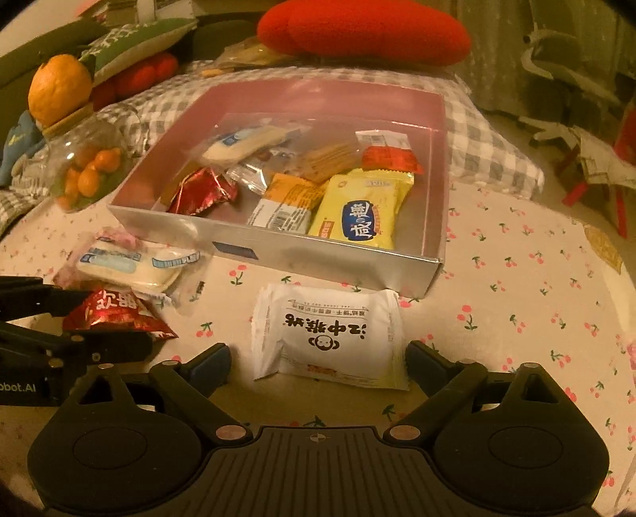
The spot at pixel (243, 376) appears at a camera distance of 147 mm.
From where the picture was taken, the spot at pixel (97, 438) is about 42 mm away.
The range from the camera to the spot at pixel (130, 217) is 198 mm.
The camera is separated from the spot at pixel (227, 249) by 193 mm.
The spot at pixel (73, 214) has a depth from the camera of 289 mm.
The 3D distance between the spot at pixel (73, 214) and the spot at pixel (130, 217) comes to 204 mm.
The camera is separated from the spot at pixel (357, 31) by 297 mm.
